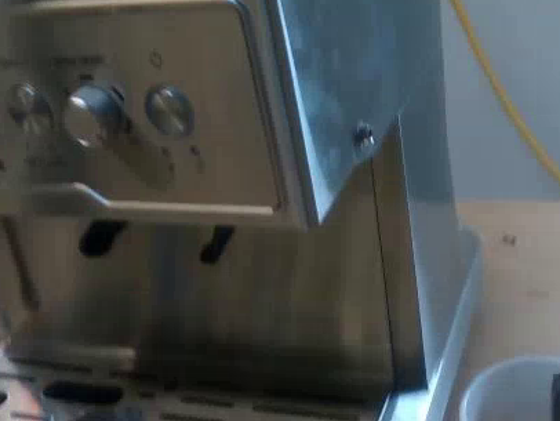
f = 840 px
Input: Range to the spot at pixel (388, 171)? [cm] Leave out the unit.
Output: 44.3
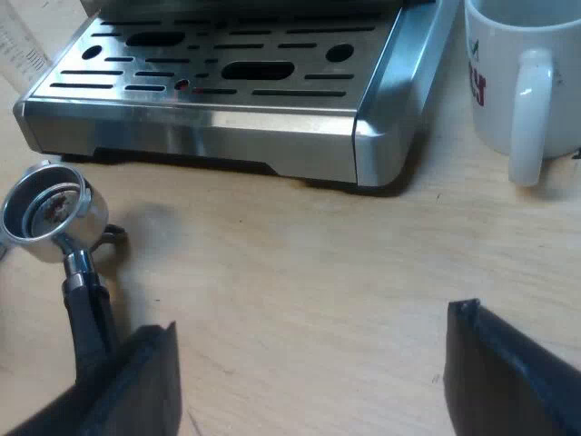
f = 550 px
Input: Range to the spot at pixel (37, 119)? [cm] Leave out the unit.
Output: 44.3
